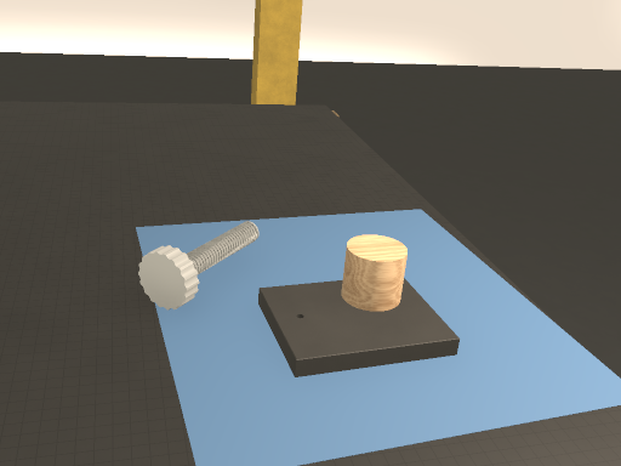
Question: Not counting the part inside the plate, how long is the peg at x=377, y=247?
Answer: ~4.3 centimeters

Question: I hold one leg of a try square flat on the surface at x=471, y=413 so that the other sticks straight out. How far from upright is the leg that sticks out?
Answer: ~0°

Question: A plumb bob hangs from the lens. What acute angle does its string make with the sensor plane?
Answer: ~25°

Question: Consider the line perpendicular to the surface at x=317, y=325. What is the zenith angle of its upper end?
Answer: ~0°

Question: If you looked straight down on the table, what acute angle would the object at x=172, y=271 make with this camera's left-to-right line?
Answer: ~60°

